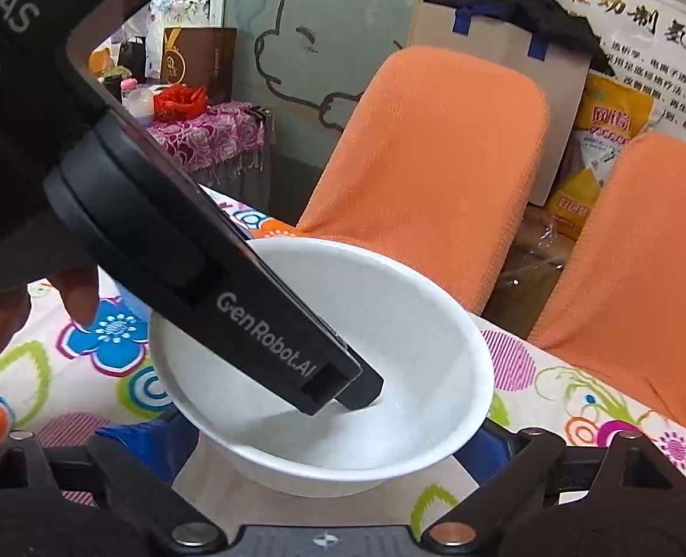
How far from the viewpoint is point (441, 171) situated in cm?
70.5

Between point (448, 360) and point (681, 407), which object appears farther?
point (681, 407)

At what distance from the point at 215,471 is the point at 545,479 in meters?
0.175

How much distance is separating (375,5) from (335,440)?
1351 mm

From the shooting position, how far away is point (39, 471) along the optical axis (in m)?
0.061

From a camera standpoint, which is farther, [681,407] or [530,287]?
[530,287]

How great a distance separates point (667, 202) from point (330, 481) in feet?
2.333

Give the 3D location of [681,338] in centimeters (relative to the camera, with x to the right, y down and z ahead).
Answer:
(55.9, 9.0, 56.1)

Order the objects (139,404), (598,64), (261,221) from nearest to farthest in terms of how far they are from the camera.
1. (139,404)
2. (261,221)
3. (598,64)

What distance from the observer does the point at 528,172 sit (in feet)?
2.035

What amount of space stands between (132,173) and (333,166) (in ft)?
2.529

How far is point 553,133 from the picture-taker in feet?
2.773

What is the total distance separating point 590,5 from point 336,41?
0.801 m

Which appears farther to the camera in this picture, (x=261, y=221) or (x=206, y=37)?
(x=206, y=37)

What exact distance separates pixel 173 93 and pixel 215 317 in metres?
1.517

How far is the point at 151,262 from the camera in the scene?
0.240 ft

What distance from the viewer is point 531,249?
892 millimetres

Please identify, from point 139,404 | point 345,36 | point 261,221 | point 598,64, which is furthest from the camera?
point 345,36

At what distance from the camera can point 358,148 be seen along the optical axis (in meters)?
0.784

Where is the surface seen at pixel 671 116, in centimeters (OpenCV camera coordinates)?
(81.0, -40.9, 80.4)

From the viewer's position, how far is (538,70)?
0.812 m

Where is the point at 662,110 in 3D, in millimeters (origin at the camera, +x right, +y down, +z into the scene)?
(786, -423, 813)

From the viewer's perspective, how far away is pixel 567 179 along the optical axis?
0.907 meters
